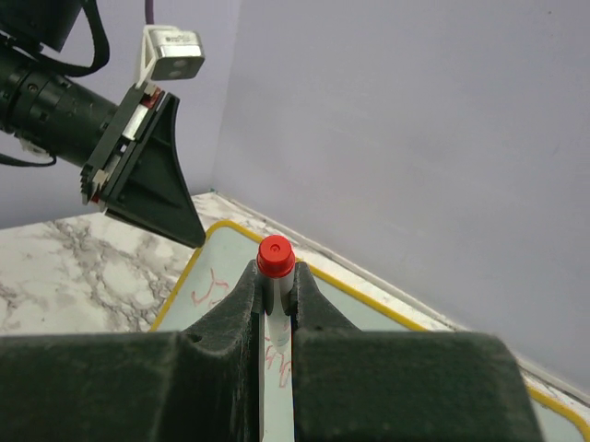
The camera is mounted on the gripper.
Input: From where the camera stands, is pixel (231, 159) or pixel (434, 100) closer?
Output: Pixel (434, 100)
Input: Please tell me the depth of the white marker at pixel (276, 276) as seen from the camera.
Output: Roughly 10cm
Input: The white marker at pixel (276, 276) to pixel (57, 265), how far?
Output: Roughly 52cm
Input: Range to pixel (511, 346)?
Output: Roughly 61cm
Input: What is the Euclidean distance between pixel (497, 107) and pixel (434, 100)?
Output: Roughly 10cm
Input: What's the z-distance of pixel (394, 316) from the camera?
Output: Roughly 25cm
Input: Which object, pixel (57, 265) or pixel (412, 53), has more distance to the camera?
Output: Pixel (412, 53)
